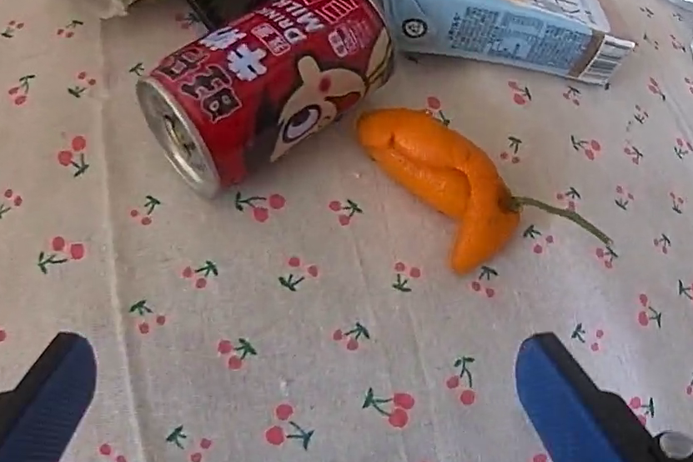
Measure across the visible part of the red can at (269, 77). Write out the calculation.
Physical size ≈ 4.7 cm
Edge pixels: (235, 20), (306, 137)
Size in pixels = sqrt((306 - 235)^2 + (137 - 20)^2) = 137 px
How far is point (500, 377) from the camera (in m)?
0.168
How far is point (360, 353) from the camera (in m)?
0.168
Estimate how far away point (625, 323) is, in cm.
17.3
